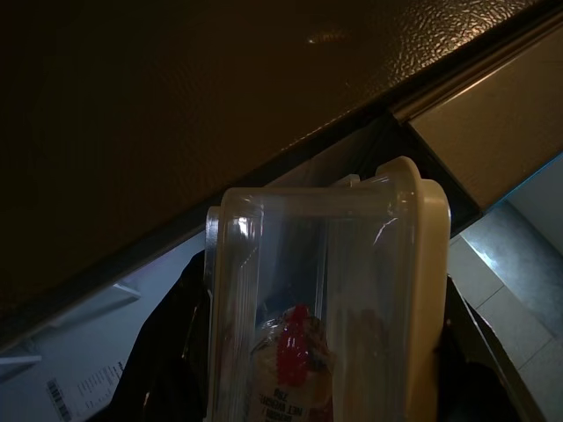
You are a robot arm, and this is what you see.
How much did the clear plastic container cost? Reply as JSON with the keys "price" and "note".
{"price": null, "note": "The price can't be told from the photo."}
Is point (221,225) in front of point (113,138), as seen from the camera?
Yes.
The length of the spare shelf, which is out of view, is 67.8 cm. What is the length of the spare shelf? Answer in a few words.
67.8 cm
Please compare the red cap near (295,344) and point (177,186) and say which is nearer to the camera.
red cap near (295,344)
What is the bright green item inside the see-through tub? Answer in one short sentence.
The brightly coloured item inside the tub is red, not green.
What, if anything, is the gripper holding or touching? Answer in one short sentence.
It appears to be holding a clear plastic container.
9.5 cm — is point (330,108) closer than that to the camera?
No.
